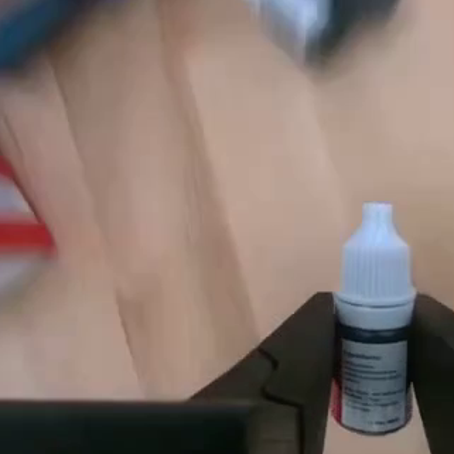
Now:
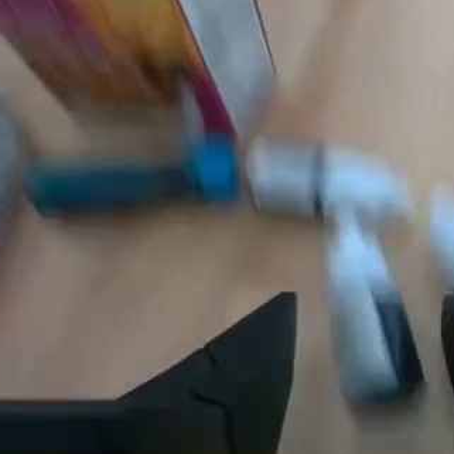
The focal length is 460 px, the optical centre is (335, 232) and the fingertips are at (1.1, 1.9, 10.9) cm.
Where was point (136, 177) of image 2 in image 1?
[37, 7]
